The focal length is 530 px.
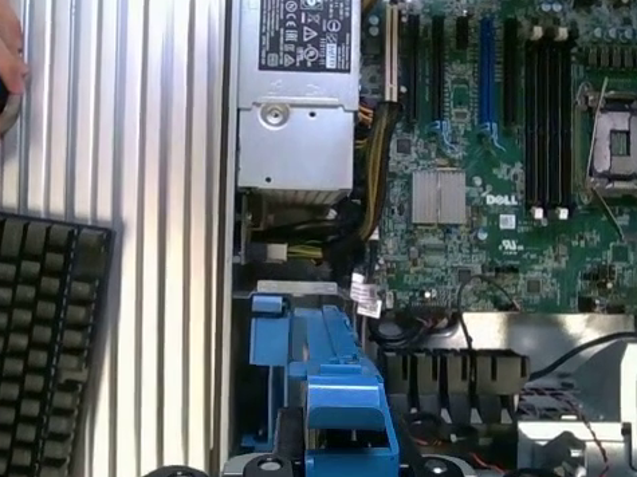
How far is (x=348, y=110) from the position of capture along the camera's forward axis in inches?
11.17

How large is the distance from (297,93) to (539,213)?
0.787 feet

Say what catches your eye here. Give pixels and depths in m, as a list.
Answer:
- keyboard (6, 362): 0.397 m

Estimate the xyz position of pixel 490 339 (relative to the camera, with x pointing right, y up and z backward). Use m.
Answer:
(0.143, -0.084, -0.448)

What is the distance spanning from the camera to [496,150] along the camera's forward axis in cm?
43.6

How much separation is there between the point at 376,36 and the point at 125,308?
307mm

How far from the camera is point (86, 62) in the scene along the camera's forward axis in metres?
0.438

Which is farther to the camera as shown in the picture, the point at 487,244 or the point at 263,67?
the point at 487,244

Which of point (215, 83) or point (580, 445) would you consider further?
point (215, 83)

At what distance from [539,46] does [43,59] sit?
41.9 cm

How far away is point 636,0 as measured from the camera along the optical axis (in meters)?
0.445

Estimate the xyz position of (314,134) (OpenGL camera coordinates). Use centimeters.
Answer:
(-0.2, 5.6, -28.3)

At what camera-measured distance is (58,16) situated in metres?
0.436

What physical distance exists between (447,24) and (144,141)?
0.273 metres

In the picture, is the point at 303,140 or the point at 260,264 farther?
the point at 260,264

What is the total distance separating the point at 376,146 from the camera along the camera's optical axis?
0.348 m

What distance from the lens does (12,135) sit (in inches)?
17.04

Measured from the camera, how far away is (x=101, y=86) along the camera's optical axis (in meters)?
0.439
